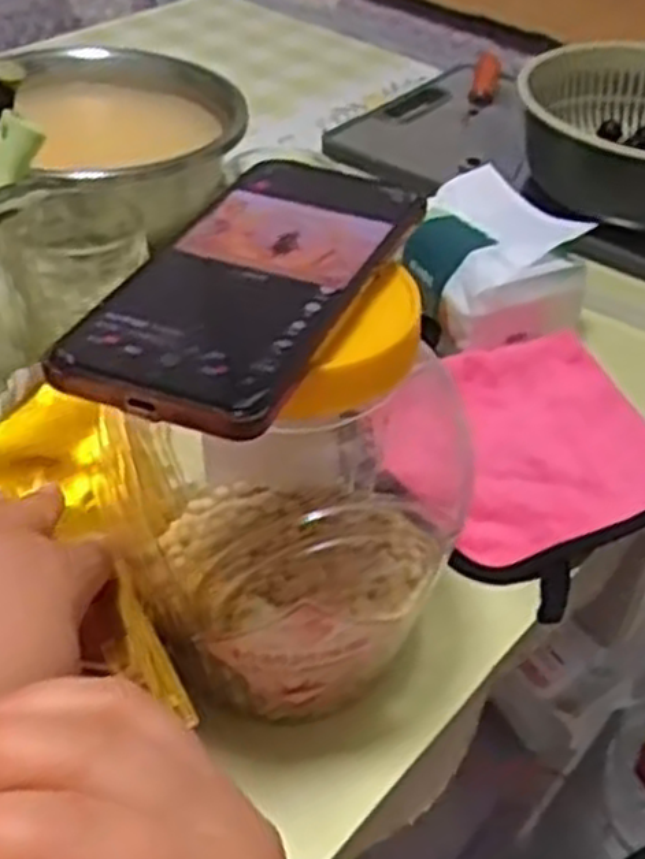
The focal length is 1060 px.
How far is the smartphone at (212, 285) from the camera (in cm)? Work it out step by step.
Edges: (46, 380), (422, 201)
Real span across the view ≈ 14.7 cm
Span in pixels = √((422 − 46)² + (380 − 201)²) = 416 px
Depth = focal length × real span ÷ span in pixels = 1060 × 14.7 ÷ 416 = 37.5 cm
